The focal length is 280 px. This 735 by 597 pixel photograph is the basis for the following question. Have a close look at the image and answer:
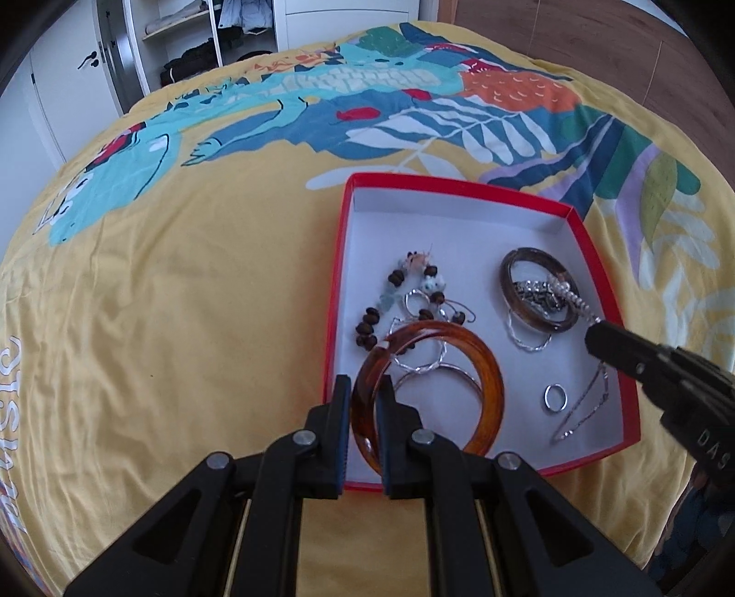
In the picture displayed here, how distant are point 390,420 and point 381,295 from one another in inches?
4.30

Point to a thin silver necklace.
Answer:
(584, 409)

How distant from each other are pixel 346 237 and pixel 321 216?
0.050 metres

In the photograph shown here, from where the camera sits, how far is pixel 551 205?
0.197 metres

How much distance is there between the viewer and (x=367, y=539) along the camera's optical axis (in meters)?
0.115

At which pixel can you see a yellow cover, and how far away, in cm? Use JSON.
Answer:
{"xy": [184, 299], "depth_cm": 18.8}

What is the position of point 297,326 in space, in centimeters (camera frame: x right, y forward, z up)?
(-4.2, 17.7, -1.0)

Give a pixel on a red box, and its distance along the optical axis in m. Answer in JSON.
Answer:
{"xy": [593, 259], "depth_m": 0.172}

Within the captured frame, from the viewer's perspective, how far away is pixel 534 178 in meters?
0.251

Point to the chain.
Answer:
(572,298)

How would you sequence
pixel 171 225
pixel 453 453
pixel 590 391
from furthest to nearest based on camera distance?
pixel 171 225, pixel 590 391, pixel 453 453

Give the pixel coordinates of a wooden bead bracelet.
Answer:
[368, 326]

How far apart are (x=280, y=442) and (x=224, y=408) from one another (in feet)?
0.323

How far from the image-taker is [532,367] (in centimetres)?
16.5

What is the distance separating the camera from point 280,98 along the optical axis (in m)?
0.373

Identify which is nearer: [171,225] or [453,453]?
[453,453]

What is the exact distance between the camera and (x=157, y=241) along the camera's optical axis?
0.714 feet

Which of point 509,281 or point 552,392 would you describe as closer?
point 552,392

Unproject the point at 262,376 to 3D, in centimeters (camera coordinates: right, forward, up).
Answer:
(-6.2, 16.1, -4.0)

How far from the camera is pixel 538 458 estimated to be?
136mm

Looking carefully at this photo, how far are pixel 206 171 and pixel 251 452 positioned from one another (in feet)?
0.990

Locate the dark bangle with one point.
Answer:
[510, 299]

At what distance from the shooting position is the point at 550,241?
214 mm
